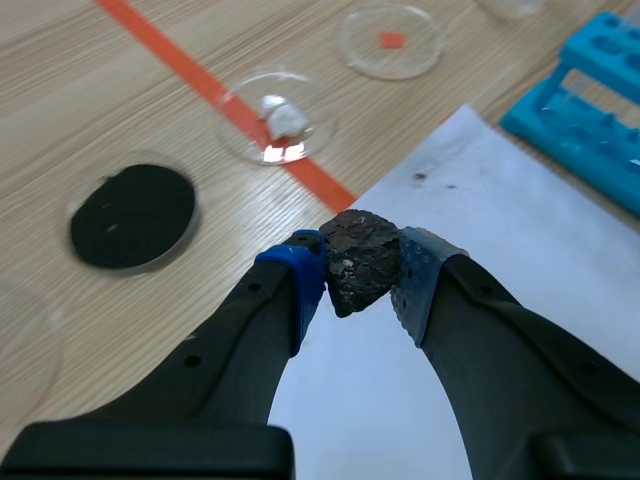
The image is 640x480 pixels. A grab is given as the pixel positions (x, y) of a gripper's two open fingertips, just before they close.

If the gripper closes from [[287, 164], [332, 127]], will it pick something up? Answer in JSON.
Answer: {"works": false, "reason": "misses"}

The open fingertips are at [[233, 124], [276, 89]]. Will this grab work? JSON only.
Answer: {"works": false, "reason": "slips"}

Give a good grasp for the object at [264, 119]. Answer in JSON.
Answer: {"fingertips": [[259, 94], [304, 150]]}

